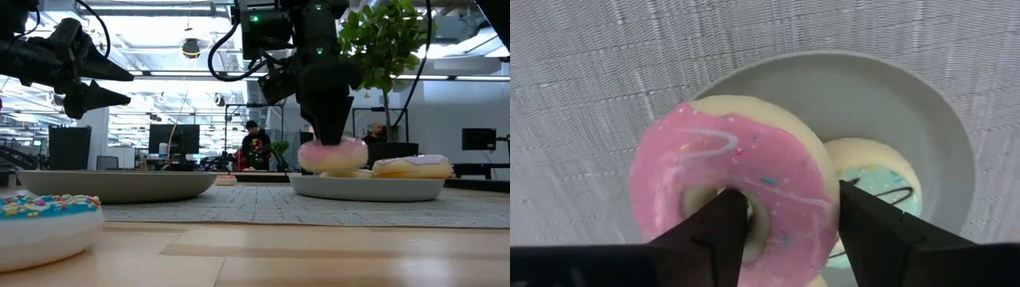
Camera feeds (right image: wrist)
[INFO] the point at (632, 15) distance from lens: 4.7in.
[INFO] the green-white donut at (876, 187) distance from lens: 5.1in.
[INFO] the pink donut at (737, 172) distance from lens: 3.3in.
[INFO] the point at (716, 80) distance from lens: 5.3in.
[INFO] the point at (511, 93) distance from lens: 5.2in.
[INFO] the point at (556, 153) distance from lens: 5.8in.
